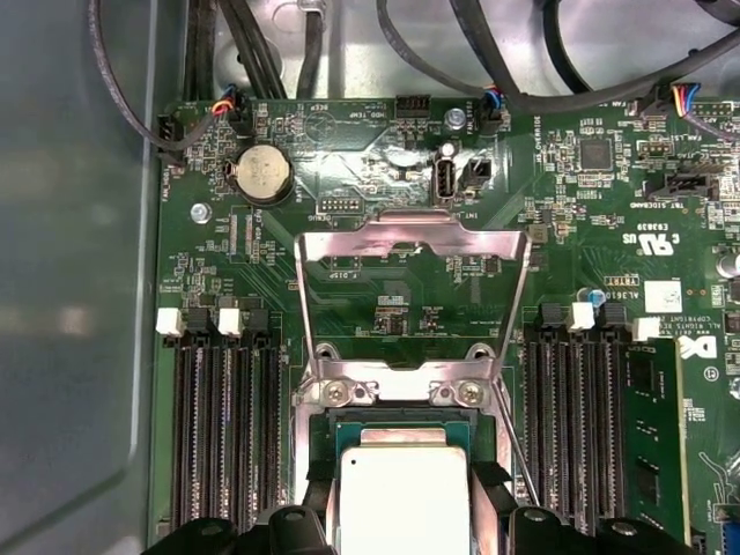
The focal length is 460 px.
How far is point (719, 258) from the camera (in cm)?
16.4
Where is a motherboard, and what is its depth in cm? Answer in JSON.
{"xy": [620, 372], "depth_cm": 15.7}
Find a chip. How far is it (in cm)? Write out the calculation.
Position in the image: (594, 149)
Endpoints: (581, 154), (611, 154)
Span in the image = 611 − 581 = 30 px
True span ≈ 1.1 cm
Distance = focal length × true span / span in the image = 460 × 1.1 / 30 = 16.9 cm
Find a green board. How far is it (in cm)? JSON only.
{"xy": [569, 174], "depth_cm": 16.8}
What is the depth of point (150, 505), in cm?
16.0
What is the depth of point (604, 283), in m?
0.165
